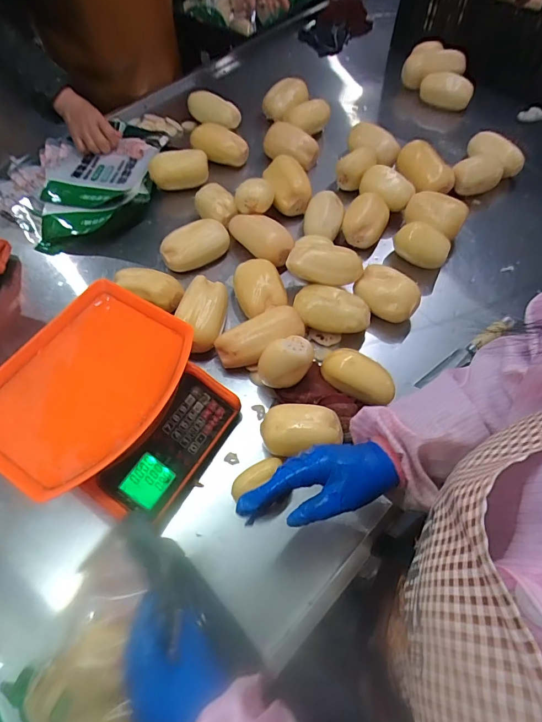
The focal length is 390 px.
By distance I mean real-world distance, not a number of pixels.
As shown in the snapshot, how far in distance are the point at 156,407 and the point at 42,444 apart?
0.143 metres

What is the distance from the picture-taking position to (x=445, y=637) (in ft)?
0.761

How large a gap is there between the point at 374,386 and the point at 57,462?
44.1cm

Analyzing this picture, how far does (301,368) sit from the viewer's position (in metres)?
0.583

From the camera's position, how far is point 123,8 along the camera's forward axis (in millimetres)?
836

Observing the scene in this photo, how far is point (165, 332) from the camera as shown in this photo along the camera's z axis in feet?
1.834

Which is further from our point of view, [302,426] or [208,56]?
[208,56]

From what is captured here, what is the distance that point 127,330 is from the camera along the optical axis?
22.39 inches

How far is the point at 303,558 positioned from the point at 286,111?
0.937 m

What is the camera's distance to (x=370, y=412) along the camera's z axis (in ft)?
1.403

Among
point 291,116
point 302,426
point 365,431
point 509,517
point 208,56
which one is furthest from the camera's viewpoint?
point 208,56

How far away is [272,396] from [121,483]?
0.847 ft

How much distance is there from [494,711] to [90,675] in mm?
353

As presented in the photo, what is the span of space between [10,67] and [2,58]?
1.6 centimetres

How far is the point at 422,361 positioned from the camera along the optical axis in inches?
26.78

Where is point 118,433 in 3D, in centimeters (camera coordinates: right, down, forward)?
(-19.1, 9.2, 48.1)

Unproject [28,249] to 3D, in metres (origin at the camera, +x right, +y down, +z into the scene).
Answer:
(-0.484, -0.222, 0.777)

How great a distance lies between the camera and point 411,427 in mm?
386

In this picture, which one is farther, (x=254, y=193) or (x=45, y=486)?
(x=254, y=193)

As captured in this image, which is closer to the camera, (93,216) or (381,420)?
(381,420)

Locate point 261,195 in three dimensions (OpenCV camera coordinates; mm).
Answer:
(-18, -310, 754)

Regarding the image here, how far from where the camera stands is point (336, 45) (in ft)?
3.514

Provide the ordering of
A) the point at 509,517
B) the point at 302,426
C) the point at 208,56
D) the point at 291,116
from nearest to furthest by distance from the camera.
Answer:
the point at 509,517
the point at 302,426
the point at 291,116
the point at 208,56
